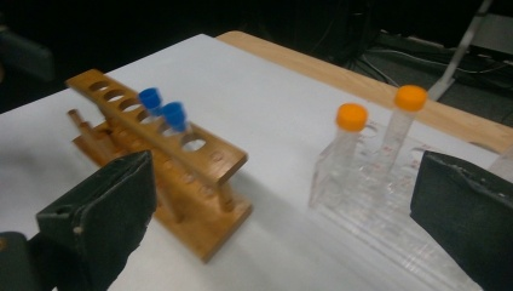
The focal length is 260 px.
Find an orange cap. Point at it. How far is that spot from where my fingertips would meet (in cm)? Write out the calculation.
Where the fingertips would meet: pixel (276, 160), depth ≈ 11.2 cm
Orange cap: pixel (351, 114), depth ≈ 18.2 cm
Forward = object depth − fingertip depth = 18.2 − 11.2 = 7.0 cm
Right of the fingertips ≈ 5.7 cm
Down from the fingertips ≈ -2.8 cm
Straight-line distance = √(forward² + right² + down²) = √(7.0² + 5.7² + (-2.8)²) = 9.5 cm
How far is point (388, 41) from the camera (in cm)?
185.9
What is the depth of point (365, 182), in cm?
20.5
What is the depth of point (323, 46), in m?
1.529
